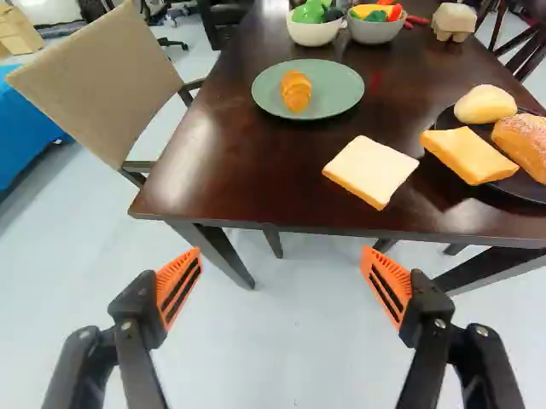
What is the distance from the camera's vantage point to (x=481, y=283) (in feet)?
1.61

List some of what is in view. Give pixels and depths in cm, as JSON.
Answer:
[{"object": "chair", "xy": [111, 77], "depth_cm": 54.3}]

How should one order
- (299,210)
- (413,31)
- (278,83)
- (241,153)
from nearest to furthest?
(299,210) < (241,153) < (278,83) < (413,31)

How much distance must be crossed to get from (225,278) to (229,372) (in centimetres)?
37.5

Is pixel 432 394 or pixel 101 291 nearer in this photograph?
pixel 432 394

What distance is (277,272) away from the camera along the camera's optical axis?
3.216 feet

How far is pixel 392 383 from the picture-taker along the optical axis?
0.74 metres

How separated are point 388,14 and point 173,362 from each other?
1.40 m

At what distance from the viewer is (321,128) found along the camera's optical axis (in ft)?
1.32

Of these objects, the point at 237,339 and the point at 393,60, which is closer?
the point at 393,60

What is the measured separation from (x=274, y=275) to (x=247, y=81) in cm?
78.7

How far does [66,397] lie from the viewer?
7.4 centimetres

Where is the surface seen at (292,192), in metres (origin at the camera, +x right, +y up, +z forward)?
(0.019, 0.033, 0.323)

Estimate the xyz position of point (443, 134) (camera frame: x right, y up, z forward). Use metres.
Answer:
(0.261, 0.126, 0.319)

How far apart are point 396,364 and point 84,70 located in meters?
1.36

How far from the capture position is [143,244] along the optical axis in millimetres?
1121

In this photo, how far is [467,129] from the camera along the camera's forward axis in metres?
0.34

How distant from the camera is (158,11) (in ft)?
6.80
